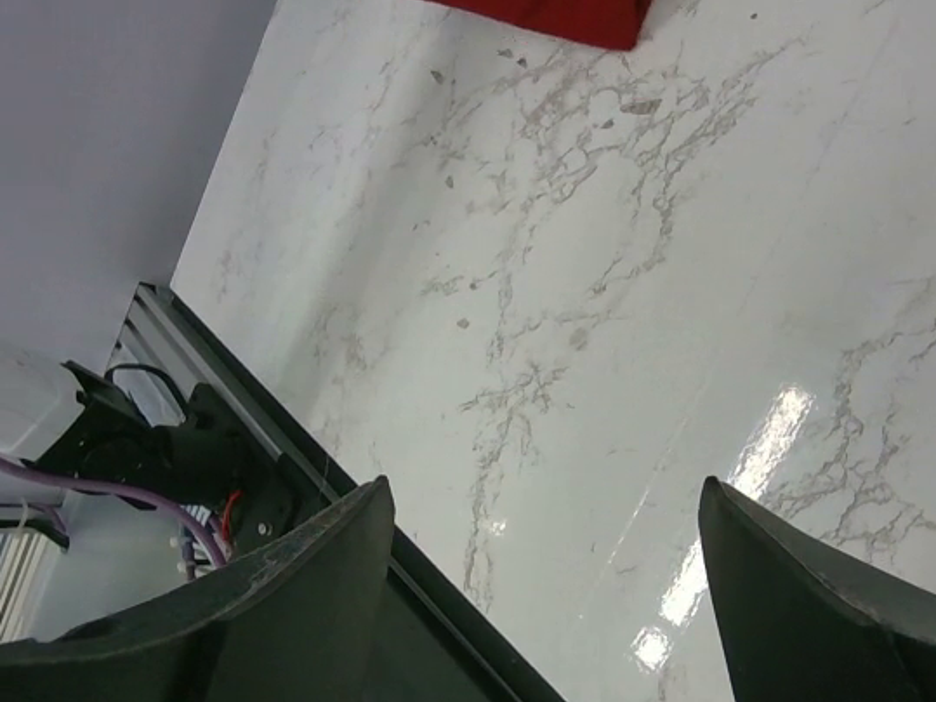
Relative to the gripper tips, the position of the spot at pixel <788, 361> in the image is higher.
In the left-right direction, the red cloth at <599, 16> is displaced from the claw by 3.2 cm right.
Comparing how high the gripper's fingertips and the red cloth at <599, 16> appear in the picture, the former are lower.
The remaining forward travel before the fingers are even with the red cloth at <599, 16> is 35.1 cm.
